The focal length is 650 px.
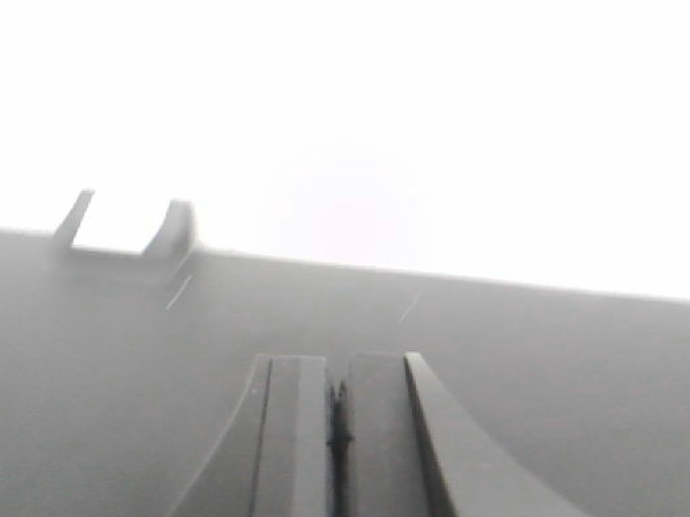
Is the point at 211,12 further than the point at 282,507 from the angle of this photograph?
Yes

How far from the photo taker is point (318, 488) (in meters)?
0.083

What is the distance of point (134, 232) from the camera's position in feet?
2.598

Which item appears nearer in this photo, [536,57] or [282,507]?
[282,507]

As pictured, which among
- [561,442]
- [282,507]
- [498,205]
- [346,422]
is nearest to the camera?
[282,507]

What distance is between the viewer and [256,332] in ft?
2.227

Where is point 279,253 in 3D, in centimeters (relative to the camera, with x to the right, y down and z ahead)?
(-8.6, -0.7, 86.0)

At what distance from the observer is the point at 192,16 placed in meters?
0.755

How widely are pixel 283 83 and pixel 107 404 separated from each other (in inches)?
16.58

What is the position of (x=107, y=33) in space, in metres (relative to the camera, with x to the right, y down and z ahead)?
(-0.284, -0.270, 0.769)

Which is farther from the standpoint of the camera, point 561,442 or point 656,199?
point 656,199

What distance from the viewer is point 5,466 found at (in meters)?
0.478

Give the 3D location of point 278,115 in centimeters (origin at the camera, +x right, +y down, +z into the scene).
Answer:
(-8.1, -17.6, 79.1)

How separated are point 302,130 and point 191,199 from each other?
0.173 m

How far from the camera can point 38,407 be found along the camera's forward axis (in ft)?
1.775

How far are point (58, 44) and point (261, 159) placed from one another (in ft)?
0.916

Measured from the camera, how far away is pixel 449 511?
77 millimetres

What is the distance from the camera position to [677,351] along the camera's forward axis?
2.364 ft

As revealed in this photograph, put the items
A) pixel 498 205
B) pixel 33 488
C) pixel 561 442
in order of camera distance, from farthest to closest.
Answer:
1. pixel 498 205
2. pixel 561 442
3. pixel 33 488

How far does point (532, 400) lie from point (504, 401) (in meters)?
0.026

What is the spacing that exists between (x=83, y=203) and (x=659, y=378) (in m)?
0.686

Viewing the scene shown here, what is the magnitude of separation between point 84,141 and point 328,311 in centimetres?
38.4

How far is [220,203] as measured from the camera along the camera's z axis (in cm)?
84.0
